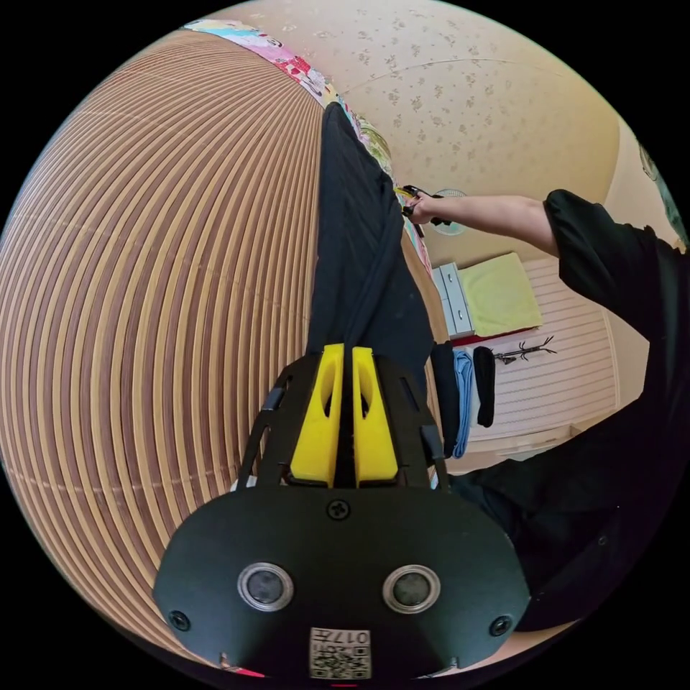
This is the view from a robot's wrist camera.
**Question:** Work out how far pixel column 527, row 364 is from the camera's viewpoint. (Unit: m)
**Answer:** 2.398 metres.

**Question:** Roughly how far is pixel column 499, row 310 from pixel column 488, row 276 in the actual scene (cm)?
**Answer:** 50.9 centimetres.

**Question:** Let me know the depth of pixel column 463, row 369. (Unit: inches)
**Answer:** 25.9 inches.

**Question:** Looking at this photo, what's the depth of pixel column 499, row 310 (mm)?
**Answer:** 2355 millimetres.

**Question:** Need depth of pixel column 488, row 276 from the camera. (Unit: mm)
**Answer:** 2376 millimetres.

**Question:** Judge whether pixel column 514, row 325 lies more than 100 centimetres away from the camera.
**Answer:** Yes.

